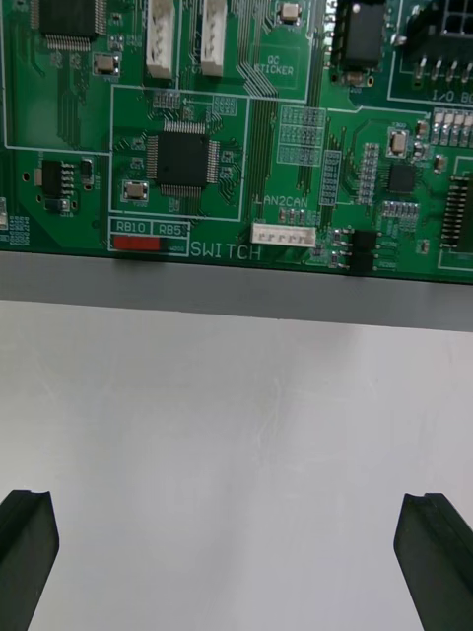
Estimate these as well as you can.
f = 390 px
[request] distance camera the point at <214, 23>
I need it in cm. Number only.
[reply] 7.0
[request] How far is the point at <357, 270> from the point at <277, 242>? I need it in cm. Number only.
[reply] 1.7
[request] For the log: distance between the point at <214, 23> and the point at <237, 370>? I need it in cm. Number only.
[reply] 18.2
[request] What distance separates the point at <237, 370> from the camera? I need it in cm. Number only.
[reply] 23.0
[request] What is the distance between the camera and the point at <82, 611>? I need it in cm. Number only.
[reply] 25.0
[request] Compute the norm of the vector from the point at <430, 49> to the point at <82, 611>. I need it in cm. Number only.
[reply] 33.0
